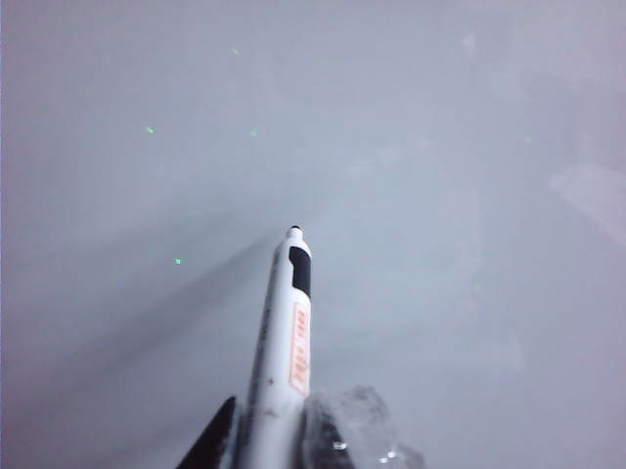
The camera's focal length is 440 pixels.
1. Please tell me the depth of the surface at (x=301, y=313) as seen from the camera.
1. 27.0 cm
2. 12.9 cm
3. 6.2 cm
2
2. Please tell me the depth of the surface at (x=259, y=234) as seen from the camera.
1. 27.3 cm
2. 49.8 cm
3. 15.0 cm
1
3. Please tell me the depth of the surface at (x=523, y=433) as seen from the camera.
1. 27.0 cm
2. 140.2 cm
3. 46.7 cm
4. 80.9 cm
1
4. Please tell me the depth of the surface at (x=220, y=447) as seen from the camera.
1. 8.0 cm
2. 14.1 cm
1
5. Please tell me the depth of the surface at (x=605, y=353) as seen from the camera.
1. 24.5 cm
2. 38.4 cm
1
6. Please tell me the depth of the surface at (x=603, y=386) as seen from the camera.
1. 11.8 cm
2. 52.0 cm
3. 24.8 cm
3
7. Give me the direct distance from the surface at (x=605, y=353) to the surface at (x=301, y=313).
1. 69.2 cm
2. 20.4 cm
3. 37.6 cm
2
